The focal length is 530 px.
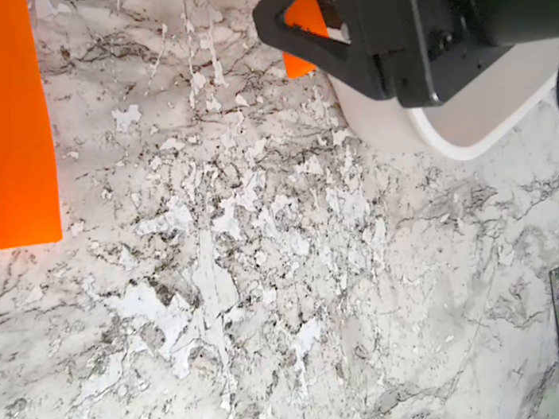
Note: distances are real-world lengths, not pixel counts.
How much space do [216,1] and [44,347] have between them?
19.7cm

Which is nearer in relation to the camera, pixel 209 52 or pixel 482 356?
pixel 209 52

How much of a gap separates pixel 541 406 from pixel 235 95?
0.400 m

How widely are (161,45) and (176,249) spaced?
0.103 meters

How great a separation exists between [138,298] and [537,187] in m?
0.411

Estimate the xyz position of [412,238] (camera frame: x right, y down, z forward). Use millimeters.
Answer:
(98, 20, 407)

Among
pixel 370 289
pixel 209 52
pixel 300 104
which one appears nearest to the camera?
pixel 209 52

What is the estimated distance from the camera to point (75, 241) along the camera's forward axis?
251mm

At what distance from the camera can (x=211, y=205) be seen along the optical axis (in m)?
0.299

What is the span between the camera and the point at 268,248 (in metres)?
0.321

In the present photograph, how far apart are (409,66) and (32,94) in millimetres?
162

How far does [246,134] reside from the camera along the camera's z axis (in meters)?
0.315

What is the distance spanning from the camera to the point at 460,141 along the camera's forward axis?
331 mm

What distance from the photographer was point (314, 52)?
0.617 feet

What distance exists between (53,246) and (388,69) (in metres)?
0.169

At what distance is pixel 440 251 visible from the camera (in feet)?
1.399

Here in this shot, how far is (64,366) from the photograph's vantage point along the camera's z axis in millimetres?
246

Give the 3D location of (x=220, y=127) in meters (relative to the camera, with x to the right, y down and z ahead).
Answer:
(-0.034, -0.044, 0.304)

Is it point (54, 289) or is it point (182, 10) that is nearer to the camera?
point (54, 289)

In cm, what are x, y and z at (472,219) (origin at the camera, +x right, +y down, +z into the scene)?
(16.0, 0.7, 45.6)

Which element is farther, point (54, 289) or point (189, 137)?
point (189, 137)

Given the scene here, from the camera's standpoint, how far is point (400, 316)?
393 mm

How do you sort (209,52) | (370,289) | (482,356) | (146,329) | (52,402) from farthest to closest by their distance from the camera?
(482,356) > (370,289) > (209,52) > (146,329) > (52,402)
